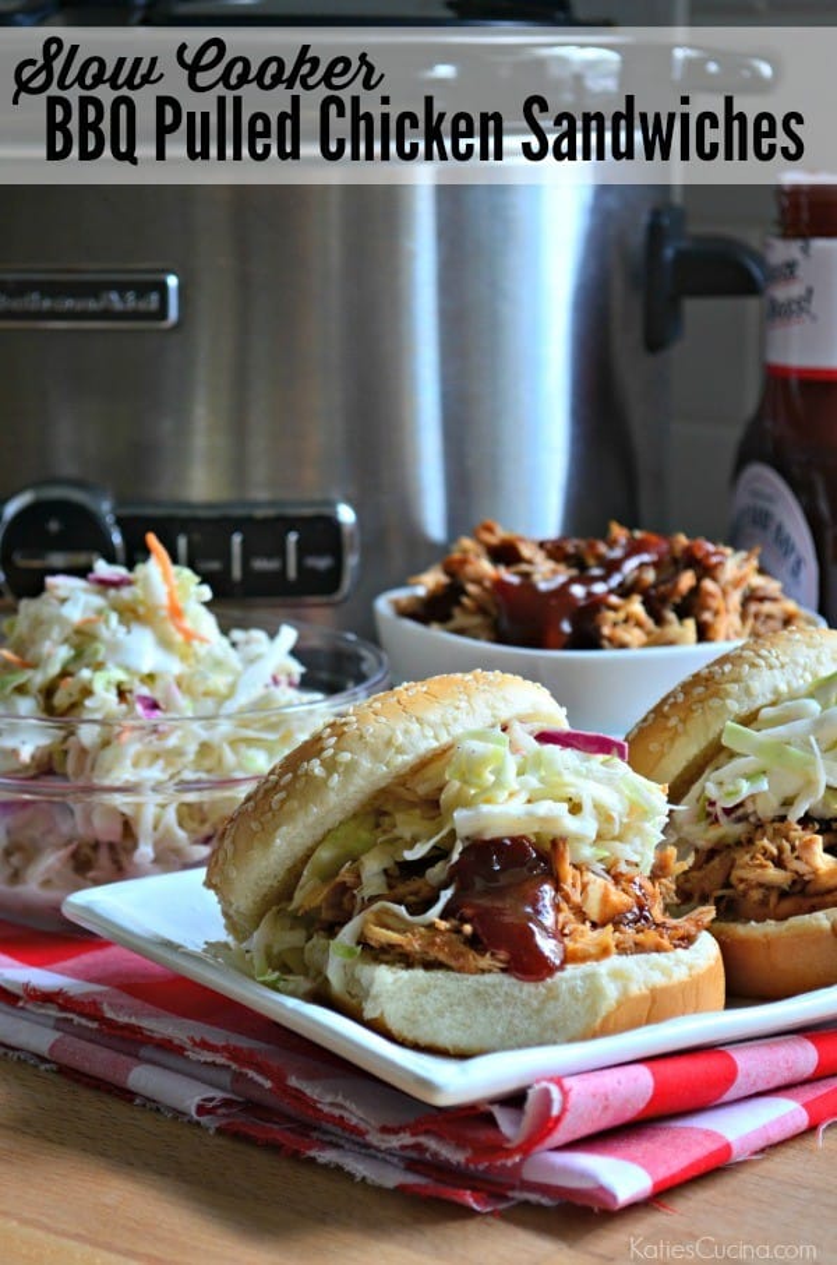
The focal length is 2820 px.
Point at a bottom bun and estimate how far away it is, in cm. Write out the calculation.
Position in the image: (530, 1004)
Endpoints: (335, 1004), (723, 987)
Apparent size = sqrt((723 - 335)^2 + (1004 - 987)^2) = 388 px
Real size ≈ 9.6 cm
Distance = focal length * real size / apparent size = 2820 * 9.6 / 388 = 69.8 cm
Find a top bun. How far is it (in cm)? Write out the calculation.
Position in the image: (352, 778)
Endpoints: (207, 884), (508, 675)
Apparent size = sqrt((508 - 207)^2 + (884 - 675)^2) = 366 px
Real size ≈ 9.5 cm
Distance = focal length * real size / apparent size = 2820 * 9.5 / 366 = 73.2 cm
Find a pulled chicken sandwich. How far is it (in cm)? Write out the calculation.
Position in the image: (462, 873)
Endpoints: (228, 823), (713, 940)
Apparent size = sqrt((713 - 228)^2 + (940 - 823)^2) = 499 px
Real size ≈ 12.8 cm
Distance = focal length * real size / apparent size = 2820 * 12.8 / 499 = 72.3 cm
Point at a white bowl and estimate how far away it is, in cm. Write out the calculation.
Position in the image: (560, 672)
Endpoints: (378, 638), (738, 644)
Apparent size = sqrt((738 - 378)^2 + (644 - 638)^2) = 360 px
Real size ≈ 11.5 cm
Distance = focal length * real size / apparent size = 2820 * 11.5 / 360 = 90.1 cm
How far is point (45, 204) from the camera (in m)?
0.98
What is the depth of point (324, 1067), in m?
0.72
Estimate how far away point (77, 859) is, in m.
0.84
